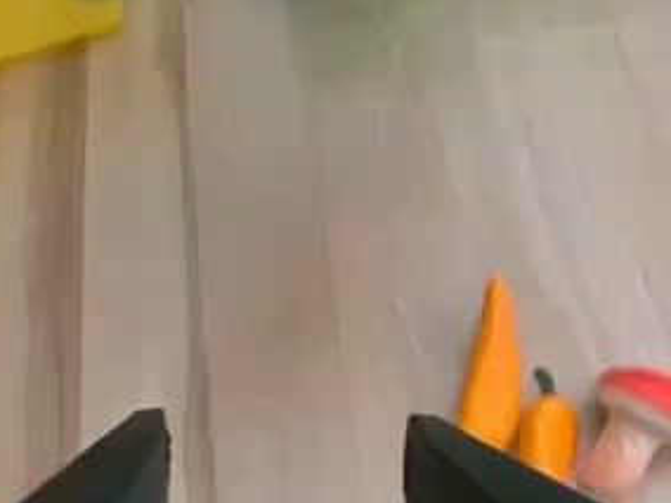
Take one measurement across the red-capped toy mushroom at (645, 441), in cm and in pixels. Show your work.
Actual span ≈ 3.0 cm
Edge pixels: (637, 483), (661, 372)
Apparent span = sqrt((661 - 637)^2 + (483 - 372)^2) = 114 px
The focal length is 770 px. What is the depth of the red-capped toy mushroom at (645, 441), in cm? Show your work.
Distance = focal length * actual span / apparent span = 770 * 3.0 / 114 = 20.3 cm
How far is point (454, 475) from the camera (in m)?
0.09
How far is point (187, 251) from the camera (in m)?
0.29
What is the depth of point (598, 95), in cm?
26.6
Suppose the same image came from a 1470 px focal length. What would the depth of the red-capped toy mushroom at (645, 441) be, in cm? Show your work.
Distance = focal length * actual span / apparent span = 1470 * 3.0 / 114 = 38.7 cm
